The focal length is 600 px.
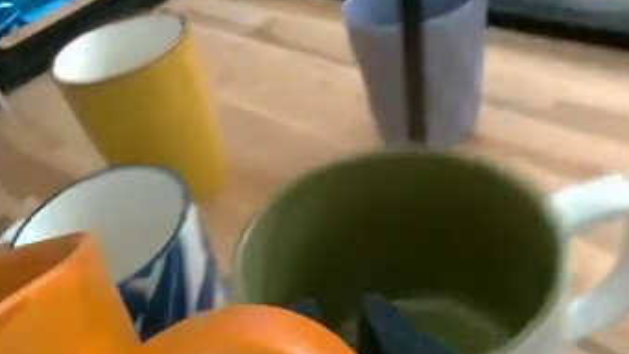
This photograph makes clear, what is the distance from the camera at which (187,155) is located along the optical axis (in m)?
0.400

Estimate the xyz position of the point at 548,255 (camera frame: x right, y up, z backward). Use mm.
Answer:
(65, -22, -170)

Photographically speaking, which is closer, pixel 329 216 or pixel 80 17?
pixel 329 216

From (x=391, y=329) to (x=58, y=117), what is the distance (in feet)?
1.885

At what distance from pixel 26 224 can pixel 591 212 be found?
0.232m

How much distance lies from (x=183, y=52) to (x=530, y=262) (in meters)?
0.260

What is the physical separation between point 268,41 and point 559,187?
342mm

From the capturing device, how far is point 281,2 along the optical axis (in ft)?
2.242

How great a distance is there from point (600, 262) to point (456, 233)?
5.63 inches

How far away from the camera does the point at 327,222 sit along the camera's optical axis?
0.216 meters

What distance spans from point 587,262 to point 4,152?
50.7cm

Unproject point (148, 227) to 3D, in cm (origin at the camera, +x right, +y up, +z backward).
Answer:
(-7.8, -2.4, -27.5)

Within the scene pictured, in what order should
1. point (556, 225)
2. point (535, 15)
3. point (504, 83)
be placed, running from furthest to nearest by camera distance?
point (535, 15)
point (504, 83)
point (556, 225)

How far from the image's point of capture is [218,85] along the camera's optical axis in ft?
1.859

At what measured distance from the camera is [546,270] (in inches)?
6.76

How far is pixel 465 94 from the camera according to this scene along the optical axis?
0.401m

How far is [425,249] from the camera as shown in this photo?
0.230 m

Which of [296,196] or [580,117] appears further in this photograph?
[580,117]

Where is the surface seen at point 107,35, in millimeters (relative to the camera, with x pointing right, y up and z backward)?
(-144, 97, -416)

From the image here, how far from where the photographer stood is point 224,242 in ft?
1.290

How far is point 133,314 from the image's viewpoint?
23.3cm

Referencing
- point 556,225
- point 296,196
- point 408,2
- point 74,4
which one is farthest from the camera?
point 74,4

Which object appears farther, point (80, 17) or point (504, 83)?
point (80, 17)
